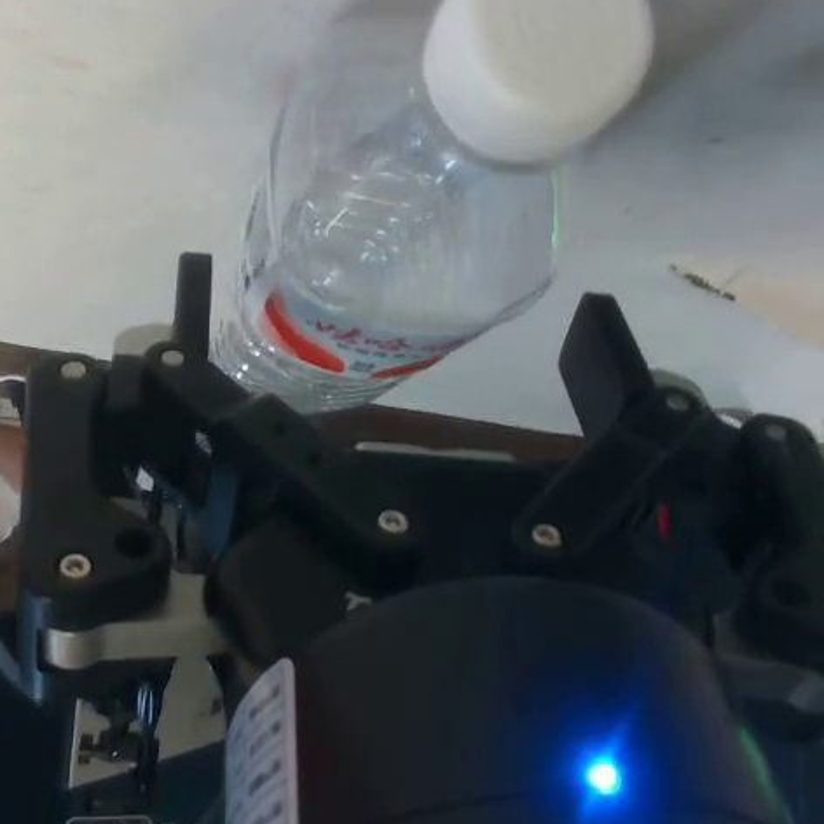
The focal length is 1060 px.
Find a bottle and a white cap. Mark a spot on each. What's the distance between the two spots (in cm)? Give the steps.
Bottle: at (402, 224), depth ≈ 20.4 cm
White cap: at (528, 70), depth ≈ 15.8 cm
Offset across the image ≈ 1.9 cm
Depth offset = 20.4 - 15.8 = 4.6 cm
Total distance = √(offset across the image² + depth offset²) = √(1.9² + 4.6²) = 5.0 cm
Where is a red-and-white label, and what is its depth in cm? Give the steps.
Pixel: (341, 346)
Edges: (262, 318), (431, 364)
Apparent span = √((431 - 262)² + (364 - 318)²) = 175 px
Physical span ≈ 4.2 cm
Distance from the camera = focal length · physical span / apparent span = 1060 · 4.2 / 175 = 25.4 cm
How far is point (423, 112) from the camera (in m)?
0.184
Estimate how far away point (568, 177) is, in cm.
29.8
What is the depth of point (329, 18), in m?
0.226
